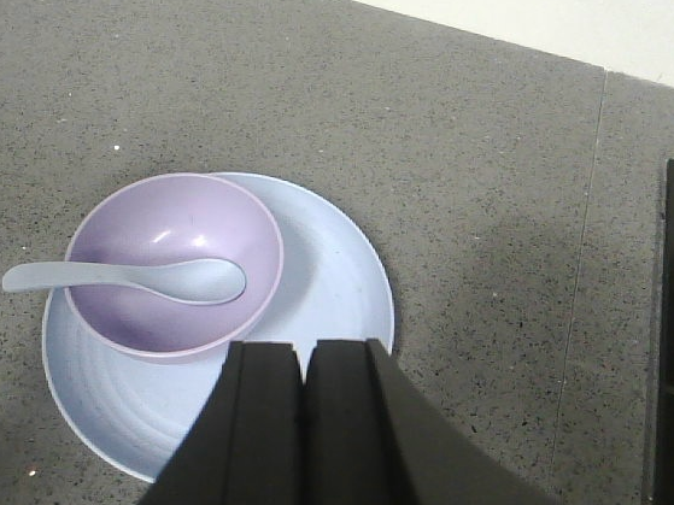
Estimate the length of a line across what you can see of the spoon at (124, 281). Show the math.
Actual size ~ 14.4 cm
Edges: (3, 281), (245, 281)
Size in pixels = 245 - 3 = 242 px
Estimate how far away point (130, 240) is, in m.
0.400
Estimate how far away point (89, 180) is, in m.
0.469
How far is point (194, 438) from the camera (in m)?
0.081
